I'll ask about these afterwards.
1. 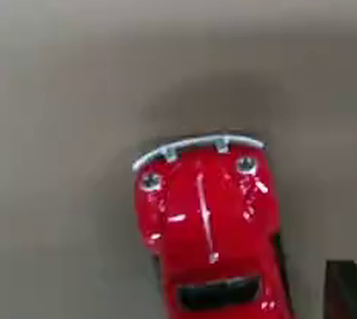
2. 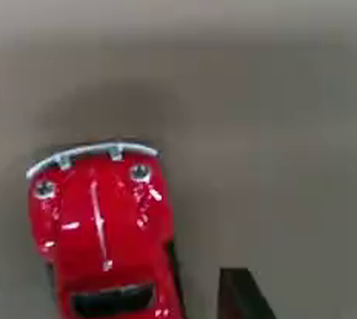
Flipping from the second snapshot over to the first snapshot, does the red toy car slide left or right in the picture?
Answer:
right
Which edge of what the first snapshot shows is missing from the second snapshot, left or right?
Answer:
left
